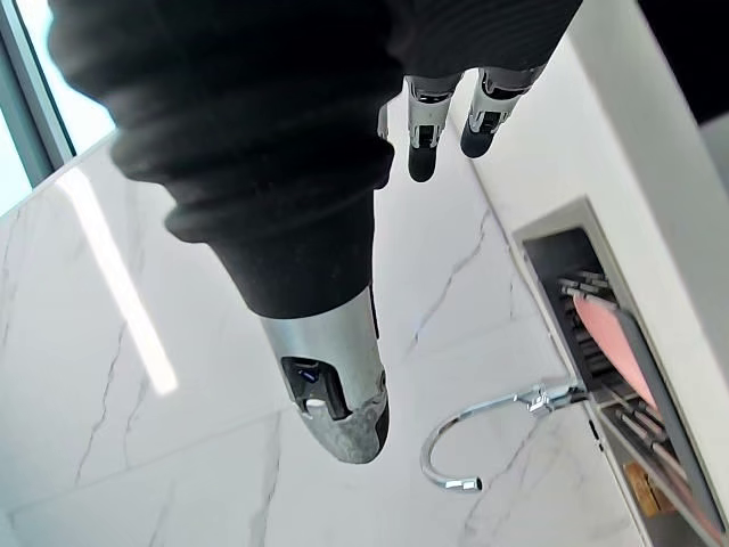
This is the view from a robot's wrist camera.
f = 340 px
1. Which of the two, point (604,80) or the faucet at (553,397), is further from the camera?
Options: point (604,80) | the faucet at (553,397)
the faucet at (553,397)
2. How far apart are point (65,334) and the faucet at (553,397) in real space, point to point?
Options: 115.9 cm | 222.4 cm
115.9 cm
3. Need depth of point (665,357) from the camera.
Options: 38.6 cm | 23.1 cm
23.1 cm
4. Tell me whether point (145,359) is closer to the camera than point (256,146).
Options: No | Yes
No
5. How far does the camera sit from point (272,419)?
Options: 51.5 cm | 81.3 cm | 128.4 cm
81.3 cm
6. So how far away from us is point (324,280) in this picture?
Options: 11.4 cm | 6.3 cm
6.3 cm
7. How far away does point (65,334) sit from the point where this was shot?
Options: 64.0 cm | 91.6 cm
91.6 cm
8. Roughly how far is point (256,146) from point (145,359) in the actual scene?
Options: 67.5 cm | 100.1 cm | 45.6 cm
100.1 cm
